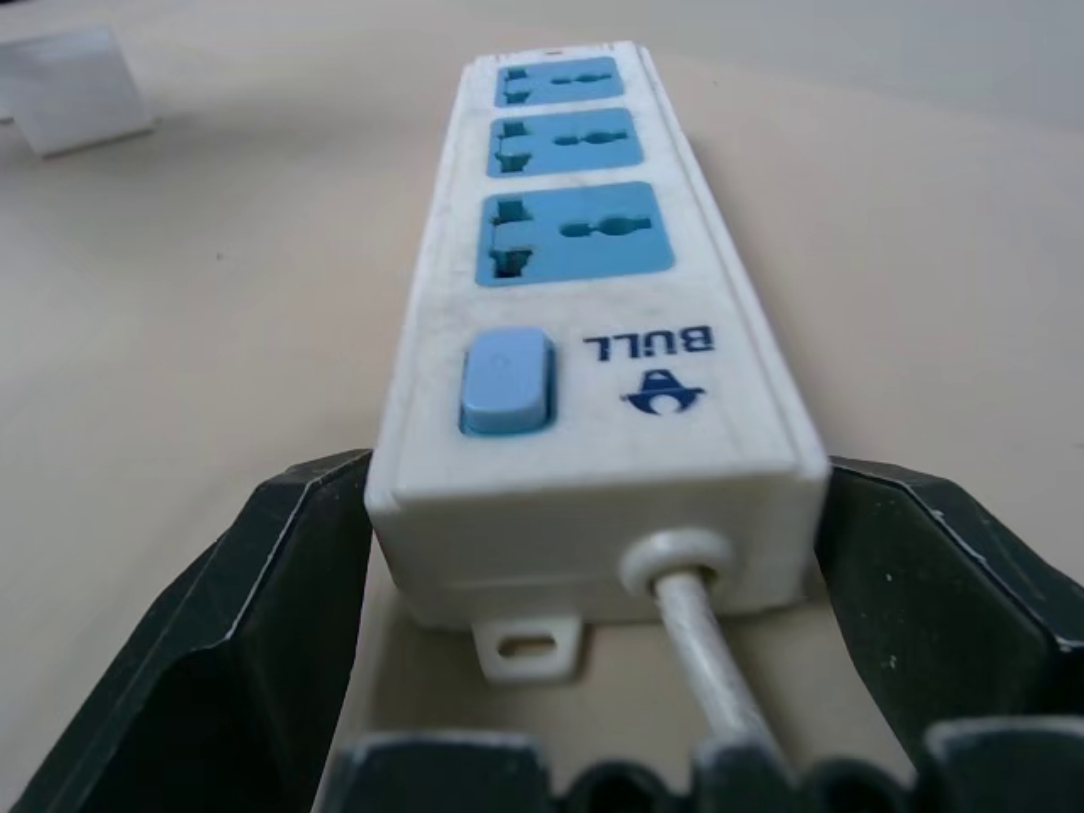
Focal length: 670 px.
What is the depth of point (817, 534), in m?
0.086
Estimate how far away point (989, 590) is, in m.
0.061
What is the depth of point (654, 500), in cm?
7.8
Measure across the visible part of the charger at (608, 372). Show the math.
True size ≈ 5.8 cm
Edge pixels: (404, 326), (808, 417)
Size in the image = sqrt((808 - 404)^2 + (417 - 326)^2) = 414 px
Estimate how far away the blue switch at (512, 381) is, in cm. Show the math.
True size ≈ 1.1 cm
Edge pixels: (463, 381), (553, 381)
Size in the image = 553 - 463 = 90 px
Depth = focal length * true size / size in the image = 670 * 1.1 / 90 = 8.2 cm
